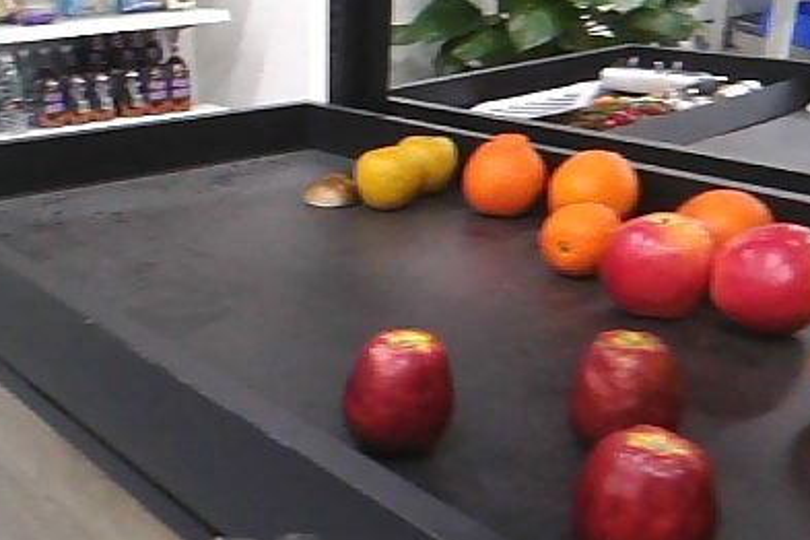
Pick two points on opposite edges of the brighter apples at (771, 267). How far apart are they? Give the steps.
True span ≈ 9.3 cm
Opposite edges: (771, 223), (771, 334)
Span in the image = 334 − 223 = 111 px
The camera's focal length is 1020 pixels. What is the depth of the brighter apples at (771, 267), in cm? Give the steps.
Depth = focal length × true span ÷ span in the image = 1020 × 9.3 ÷ 111 = 85.5 cm
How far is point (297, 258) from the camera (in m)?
1.099
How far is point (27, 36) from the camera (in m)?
2.905
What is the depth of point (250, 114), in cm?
154.2
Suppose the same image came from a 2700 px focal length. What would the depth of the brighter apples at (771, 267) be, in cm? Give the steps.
Depth = focal length × true span ÷ span in the image = 2700 × 9.3 ÷ 111 = 226.2 cm
